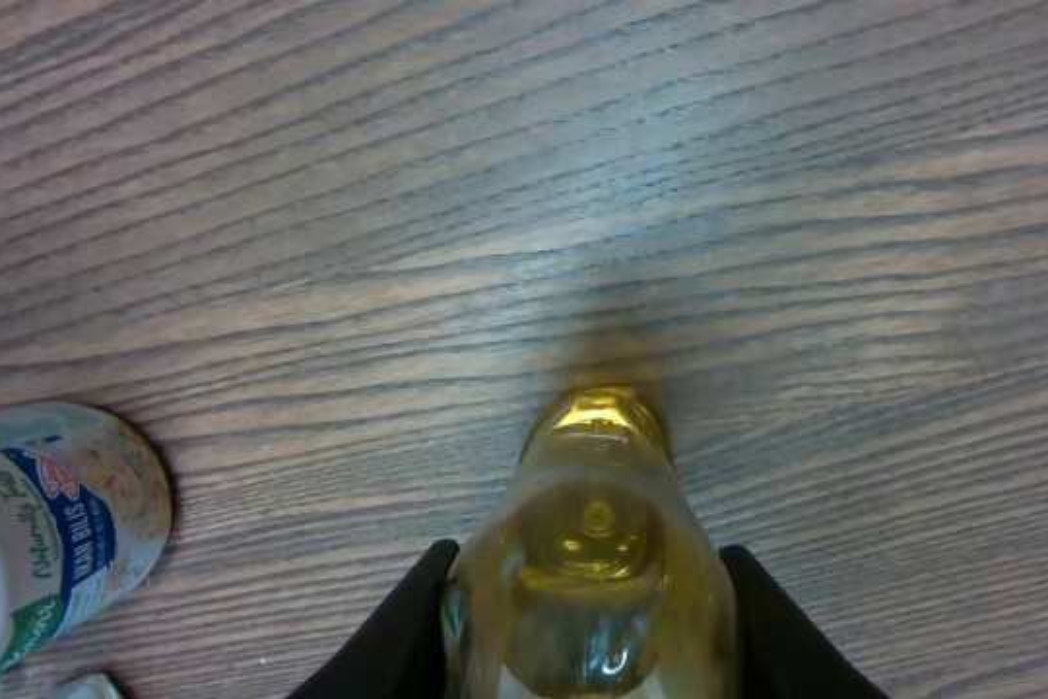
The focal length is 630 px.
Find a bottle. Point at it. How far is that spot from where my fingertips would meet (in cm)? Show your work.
Where the fingertips would meet: pixel (608, 578), depth ≈ 9.5 cm
Bottle: pixel (82, 496), depth ≈ 16.7 cm
Ahead = object depth - fingertip depth = 16.7 - 9.5 = 7.2 cm
Right of the fingertips ≈ -14.1 cm
Down from the fingertips ≈ 0.5 cm
Total distance = √(ahead² + right² + down²) = √(7.2² + (-14.1)² + 0.5²) = 15.8 cm
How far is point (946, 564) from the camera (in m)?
0.194
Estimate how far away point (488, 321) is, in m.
0.192
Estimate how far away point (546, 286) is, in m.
0.191
